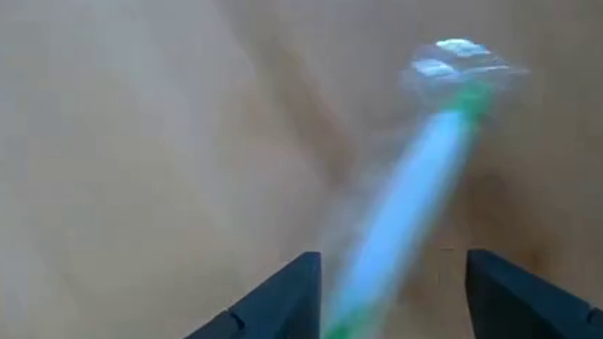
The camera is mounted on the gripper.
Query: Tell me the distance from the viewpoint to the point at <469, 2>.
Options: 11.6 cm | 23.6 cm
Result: 11.6 cm
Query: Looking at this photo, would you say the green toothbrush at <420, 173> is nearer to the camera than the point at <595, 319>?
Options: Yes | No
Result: No
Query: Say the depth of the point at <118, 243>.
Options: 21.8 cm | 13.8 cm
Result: 13.8 cm
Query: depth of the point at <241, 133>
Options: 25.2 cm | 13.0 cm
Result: 13.0 cm
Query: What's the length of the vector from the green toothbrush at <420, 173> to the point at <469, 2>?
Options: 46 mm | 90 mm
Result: 46 mm
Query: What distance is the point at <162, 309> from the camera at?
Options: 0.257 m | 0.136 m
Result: 0.136 m
